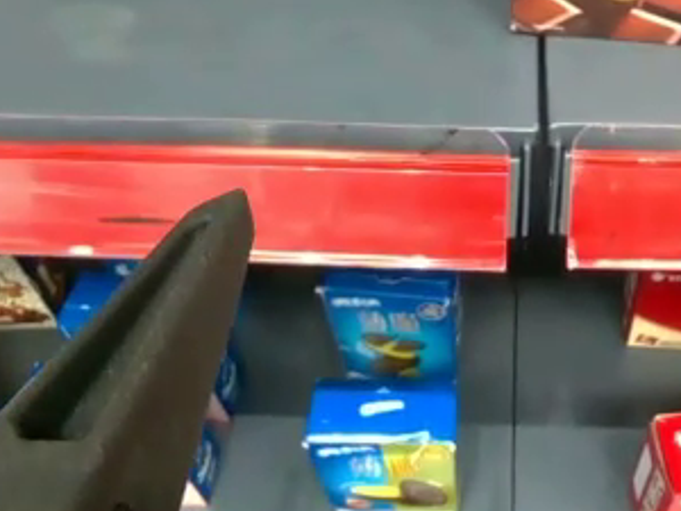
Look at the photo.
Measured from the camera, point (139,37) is 30cm away.
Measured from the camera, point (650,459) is 49cm away.
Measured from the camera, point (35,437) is 9cm away.
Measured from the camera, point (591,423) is 59cm away.
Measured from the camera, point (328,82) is 27cm away.
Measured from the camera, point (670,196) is 23cm away.
